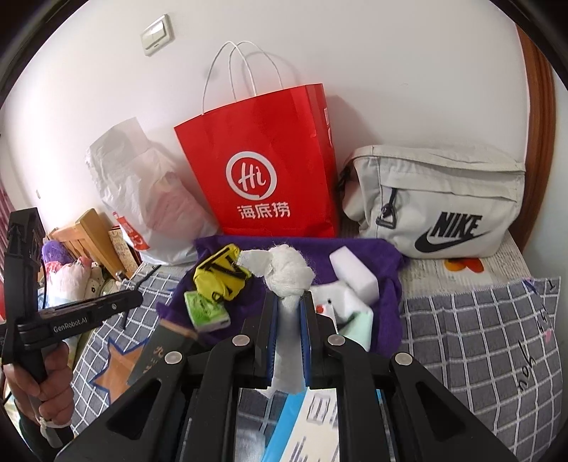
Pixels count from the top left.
- Of the two, the pale grey Nike pouch at (437, 203) and pixel (415, 122), which one is farther back?
- Pixel (415, 122)
- distance from camera to the knotted white cloth in m?
- 0.113 metres
- Give a pixel on the green tissue pack, and its distance along the optical axis in m.
- (206, 309), 0.292 metres
